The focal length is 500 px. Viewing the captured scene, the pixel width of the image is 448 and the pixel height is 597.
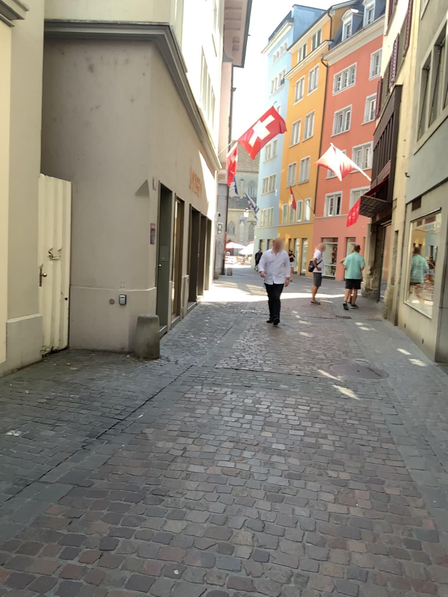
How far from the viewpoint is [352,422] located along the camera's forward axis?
170 inches

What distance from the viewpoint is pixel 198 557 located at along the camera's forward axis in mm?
2275

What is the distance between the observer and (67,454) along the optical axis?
132 inches

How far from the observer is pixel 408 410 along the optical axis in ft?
15.8

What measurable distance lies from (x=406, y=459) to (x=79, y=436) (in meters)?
2.38

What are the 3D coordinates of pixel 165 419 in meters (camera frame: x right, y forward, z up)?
(-0.49, 4.12, -1.02)

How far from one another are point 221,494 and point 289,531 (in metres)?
0.48

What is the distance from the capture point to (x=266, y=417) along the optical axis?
14.1ft

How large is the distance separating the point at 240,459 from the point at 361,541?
3.47 feet

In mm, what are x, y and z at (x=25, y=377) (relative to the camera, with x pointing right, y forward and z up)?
(-1962, 4918, -798)

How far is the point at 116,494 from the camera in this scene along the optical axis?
2.82m

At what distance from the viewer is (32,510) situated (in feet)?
8.65

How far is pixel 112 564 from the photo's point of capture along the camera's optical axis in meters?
2.21

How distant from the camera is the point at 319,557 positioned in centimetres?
235

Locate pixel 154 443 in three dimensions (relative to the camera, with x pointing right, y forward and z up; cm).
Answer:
(-51, 361, -106)
